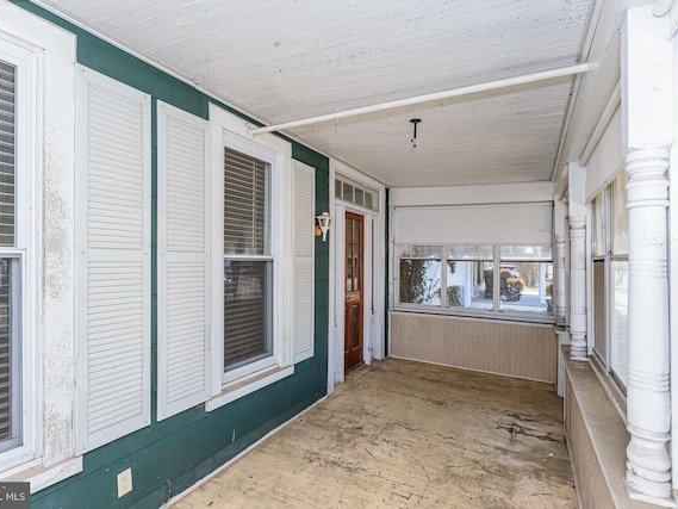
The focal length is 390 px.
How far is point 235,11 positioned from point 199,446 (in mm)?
2565

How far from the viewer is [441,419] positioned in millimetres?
3746

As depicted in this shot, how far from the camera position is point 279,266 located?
345 cm

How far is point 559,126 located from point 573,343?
1.77m

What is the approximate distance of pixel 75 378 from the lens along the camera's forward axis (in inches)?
73.3

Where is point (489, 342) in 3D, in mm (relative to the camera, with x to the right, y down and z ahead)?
(2052, 1207, 5432)

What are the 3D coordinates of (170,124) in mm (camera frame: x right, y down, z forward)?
(-1028, -793, 2370)

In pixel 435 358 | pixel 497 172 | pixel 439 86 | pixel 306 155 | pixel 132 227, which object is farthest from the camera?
pixel 435 358

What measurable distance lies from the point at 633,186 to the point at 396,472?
2355 mm

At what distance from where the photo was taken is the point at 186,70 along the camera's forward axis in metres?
2.36

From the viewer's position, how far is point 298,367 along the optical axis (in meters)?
3.71

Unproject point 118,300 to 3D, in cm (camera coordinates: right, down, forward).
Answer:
(-118, 25, 206)

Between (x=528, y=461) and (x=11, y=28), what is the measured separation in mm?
4012

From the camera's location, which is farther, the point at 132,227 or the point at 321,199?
the point at 321,199

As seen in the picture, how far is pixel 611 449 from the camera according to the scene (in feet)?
5.73

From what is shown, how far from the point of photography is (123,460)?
2.10m

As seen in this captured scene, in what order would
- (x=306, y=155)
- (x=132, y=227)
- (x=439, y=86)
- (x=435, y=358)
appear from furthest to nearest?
(x=435, y=358) → (x=306, y=155) → (x=439, y=86) → (x=132, y=227)

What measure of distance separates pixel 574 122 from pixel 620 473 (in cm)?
221

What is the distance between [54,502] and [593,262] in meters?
3.79

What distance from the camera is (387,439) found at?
3.30 metres

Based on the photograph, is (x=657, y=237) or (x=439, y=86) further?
(x=439, y=86)

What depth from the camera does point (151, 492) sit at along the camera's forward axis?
2.26 m
